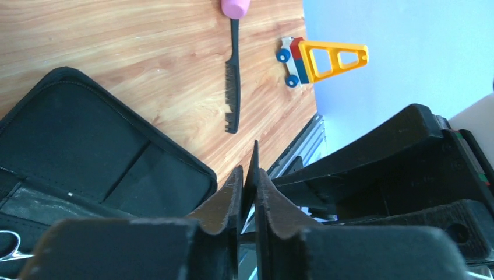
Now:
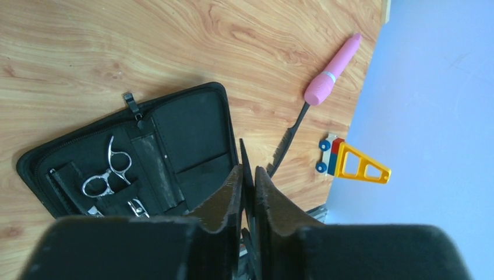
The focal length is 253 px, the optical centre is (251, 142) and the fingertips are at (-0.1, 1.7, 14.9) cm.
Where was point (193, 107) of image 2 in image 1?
[52, 120]
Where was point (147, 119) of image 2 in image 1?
out of view
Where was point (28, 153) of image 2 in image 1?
out of view
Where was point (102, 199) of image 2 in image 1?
out of view
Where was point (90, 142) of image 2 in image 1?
out of view
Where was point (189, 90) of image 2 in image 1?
[23, 102]
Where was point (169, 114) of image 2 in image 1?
[22, 148]
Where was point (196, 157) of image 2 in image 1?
[115, 170]
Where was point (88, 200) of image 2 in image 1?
out of view
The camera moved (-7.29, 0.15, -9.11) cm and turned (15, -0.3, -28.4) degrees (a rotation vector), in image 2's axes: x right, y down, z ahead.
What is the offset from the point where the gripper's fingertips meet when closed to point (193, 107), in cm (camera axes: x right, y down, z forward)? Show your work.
Same point in image 1: (52, 120)
Lens distortion: small
With the camera's turn undone = (52, 120) rotated by (-15, 0.3, 28.4) degrees = (79, 95)
Disparity in x = 79 − 193 = -114 px
Pixels from centre = 79 − 251 = -172 px
Depth = (focal length × move right − pixels from centre × move ahead) ÷ disparity = (253 × (-7.29) − (-172) × (-9.11)) ÷ (-114) = (-1844.37 − 1566.92) ÷ (-114) = -3411.29 ÷ (-114) = 29.9 cm
Right of the camera = (x − centre x) × depth ÷ focal length = (193 − 251) × 29.9 ÷ 253 = -6.9 cm
Down from the camera = (y − centre y) × depth ÷ focal length = (107 − 142) × 29.9 ÷ 253 = -4.1 cm
From the fingertips = (right, down, depth) − fingertips = (-6.9, -4.1, 29.9) − (-0.1, 1.7, 14.9) = (-6.8, -5.8, 15.0) cm
Would closing now pinch that exact spot? no
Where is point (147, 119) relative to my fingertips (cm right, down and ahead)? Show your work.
Same point in image 1: out of view, so can't triangulate
Depth by eye ≈ 27.0 cm
Right of the camera = (x − centre x) × depth ÷ focal length = (147 − 251) × 27.0 ÷ 253 = -11.1 cm
Down from the camera = (y − centre y) × depth ÷ focal length = (119 − 142) × 27.0 ÷ 253 = -2.5 cm
From the fingertips = (right, down, depth) − fingertips = (-11.1, -2.5, 27.0) − (-0.1, 1.7, 14.9) = (-11.0, -4.2, 12.1) cm
Would closing now pinch that exact spot? no
